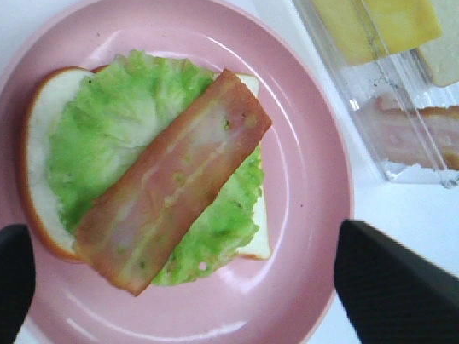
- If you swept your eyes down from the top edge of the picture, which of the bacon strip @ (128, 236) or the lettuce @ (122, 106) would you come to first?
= the lettuce
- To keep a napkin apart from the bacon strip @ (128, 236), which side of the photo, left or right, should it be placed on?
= right
